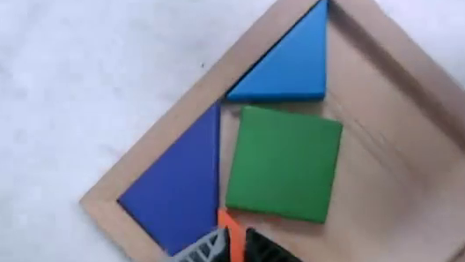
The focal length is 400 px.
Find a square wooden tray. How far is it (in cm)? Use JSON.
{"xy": [411, 198], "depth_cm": 14.9}
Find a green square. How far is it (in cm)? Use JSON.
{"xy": [284, 162], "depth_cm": 14.4}
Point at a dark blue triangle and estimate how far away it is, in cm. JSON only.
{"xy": [178, 186], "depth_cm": 14.4}
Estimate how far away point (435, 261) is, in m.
0.148
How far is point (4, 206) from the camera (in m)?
0.155
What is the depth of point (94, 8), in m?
0.158
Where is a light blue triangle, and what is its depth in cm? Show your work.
Position in the image: (290, 60)
Endpoints: (274, 46), (323, 96)
Span in pixels = √((323 − 274)² + (96 − 46)²) = 70 px
Physical span ≈ 2.6 cm
Distance = focal length × physical span / span in pixels = 400 × 2.6 / 70 = 14.9 cm
